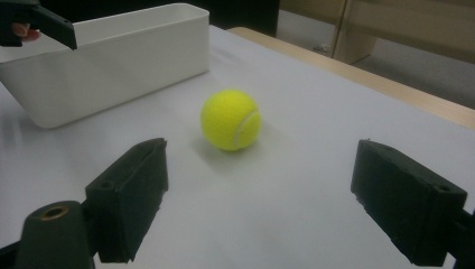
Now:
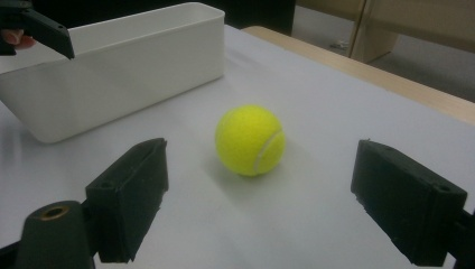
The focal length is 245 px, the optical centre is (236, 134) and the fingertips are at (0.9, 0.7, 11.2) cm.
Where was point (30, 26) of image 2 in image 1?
[39, 20]
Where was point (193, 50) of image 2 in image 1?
[180, 46]
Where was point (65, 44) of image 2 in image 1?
[69, 36]
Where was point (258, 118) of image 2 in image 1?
[237, 99]
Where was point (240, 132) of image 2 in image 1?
[222, 111]
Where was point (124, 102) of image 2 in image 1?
[119, 92]
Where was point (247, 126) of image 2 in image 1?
[228, 106]
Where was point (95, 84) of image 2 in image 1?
[93, 74]
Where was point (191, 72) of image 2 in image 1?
[179, 66]
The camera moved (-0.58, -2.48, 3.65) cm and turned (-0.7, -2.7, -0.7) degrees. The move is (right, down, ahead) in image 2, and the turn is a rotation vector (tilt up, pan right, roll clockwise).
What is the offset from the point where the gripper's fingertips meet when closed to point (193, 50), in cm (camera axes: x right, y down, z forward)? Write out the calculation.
In image 1: (180, 46)
Lens distortion: small
With the camera's turn undone = (180, 46) rotated by (0.7, 2.7, 0.7) degrees = (193, 43)
Shift in y = 43 - 50 = -7 px, too small to triangulate
Estimated depth ≈ 33.0 cm
Right of the camera = (x - centre x) · depth / focal length = (193 - 236) · 33.0 / 245 = -5.8 cm
Down from the camera = (y - centre y) · depth / focal length = (50 - 134) · 33.0 / 245 = -11.3 cm
Offset = (right, down, depth) - fingertips = (-5.8, -11.3, 33.0) - (0.9, 0.7, 11.2) = (-6.7, -12.0, 21.8) cm
If I closed now, would that point be between the fingertips? no
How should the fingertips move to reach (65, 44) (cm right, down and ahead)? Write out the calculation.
In image 1: (69, 36)
Lens distortion: small
With the camera's turn undone = (69, 36) rotated by (0.7, 2.7, 0.7) degrees = (86, 34)
Shift in x = 86 - 65 = 21 px
Pixels from centre = 86 - 236 = -150 px
Depth = (focal length · move right - pixels from centre · move ahead) / shift = (245 · (-0.58) - (-150) · 3.65) / 21 = (-142.1 - (-547.5)) / 21 = 405.4 / 21 = 19.3 cm
Right of the camera ≈ -13.7 cm
Down from the camera ≈ -7.2 cm
Offset = (right, down, depth) - fingertips = (-13.7, -7.2, 19.3) - (0.9, 0.7, 11.2) = (-14.6, -7.9, 8.1) cm
If I closed now, would that point be between the fingertips? no
